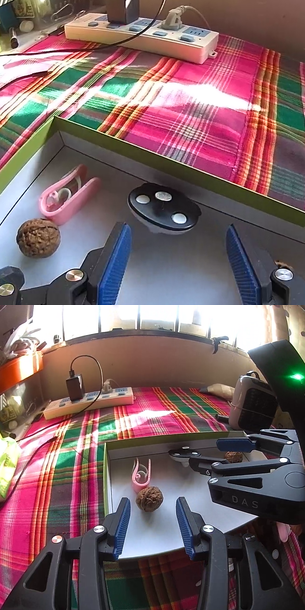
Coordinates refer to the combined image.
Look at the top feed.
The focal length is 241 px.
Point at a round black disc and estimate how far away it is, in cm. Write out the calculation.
Location: (163, 208)
Opposite edges: (129, 194), (195, 224)
Apparent size = sqrt((195 - 129)**2 + (224 - 194)**2) = 72 px
Actual size ~ 4.5 cm
Distance from the camera = focal length * actual size / apparent size = 241 * 4.5 / 72 = 15.1 cm
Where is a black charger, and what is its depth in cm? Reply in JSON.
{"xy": [121, 3], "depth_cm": 29.0}
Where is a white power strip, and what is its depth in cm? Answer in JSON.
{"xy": [172, 47], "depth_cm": 29.3}
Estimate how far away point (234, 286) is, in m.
0.14
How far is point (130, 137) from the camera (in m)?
0.21
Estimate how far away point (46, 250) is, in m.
0.12
